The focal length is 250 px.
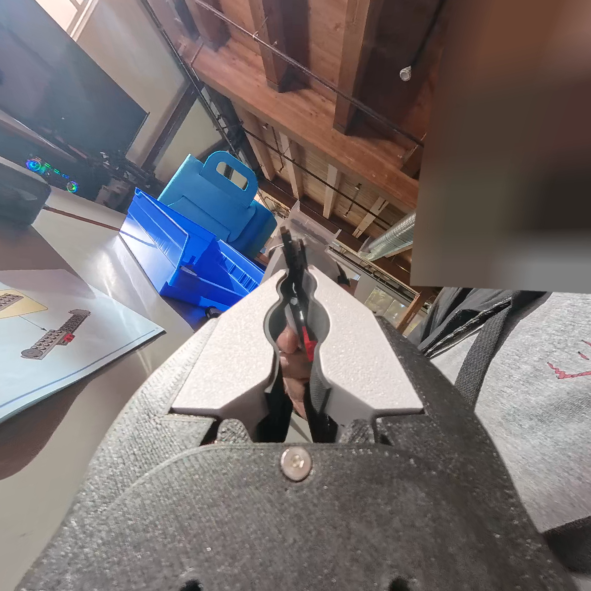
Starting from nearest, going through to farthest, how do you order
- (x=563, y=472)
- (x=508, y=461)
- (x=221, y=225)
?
(x=563, y=472)
(x=508, y=461)
(x=221, y=225)

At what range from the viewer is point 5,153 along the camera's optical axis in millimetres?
1858

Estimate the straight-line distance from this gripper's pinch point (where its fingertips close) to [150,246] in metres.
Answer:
0.375

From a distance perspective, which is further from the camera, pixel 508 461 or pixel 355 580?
pixel 508 461

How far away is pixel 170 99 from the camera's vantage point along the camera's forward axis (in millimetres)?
4377

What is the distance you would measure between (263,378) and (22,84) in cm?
451.8

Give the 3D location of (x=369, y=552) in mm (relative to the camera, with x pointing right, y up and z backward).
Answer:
(12, -41, -40)

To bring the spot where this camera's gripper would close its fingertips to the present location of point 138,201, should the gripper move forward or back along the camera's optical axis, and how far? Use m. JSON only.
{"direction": "forward", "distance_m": 0.341}

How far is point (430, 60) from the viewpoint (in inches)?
95.16

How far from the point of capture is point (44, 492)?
10.9 cm

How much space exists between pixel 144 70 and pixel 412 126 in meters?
4.021

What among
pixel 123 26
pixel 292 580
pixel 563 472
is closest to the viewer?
pixel 292 580

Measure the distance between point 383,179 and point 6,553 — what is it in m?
4.399

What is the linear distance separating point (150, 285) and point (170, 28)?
5.475 meters

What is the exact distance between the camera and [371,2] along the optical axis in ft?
6.689

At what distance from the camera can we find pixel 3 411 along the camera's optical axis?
0.121 m

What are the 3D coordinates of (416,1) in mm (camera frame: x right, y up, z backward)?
(1018, 2466, -2079)

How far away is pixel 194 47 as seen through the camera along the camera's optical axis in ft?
12.897

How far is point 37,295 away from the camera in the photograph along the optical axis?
0.215 meters

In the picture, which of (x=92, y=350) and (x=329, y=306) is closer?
(x=329, y=306)

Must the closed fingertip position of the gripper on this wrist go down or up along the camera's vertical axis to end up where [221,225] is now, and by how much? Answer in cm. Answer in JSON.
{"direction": "up", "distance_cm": 20.1}

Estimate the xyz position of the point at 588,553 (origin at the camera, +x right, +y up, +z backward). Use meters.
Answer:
(0.122, -0.108, -0.104)

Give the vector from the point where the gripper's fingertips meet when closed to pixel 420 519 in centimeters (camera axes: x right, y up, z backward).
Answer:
(2.1, -5.5, 10.9)

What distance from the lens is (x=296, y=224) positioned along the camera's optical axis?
2028mm

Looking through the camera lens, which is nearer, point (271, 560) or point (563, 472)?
point (271, 560)

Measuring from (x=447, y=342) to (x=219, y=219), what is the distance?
0.696 m

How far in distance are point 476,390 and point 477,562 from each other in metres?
0.203
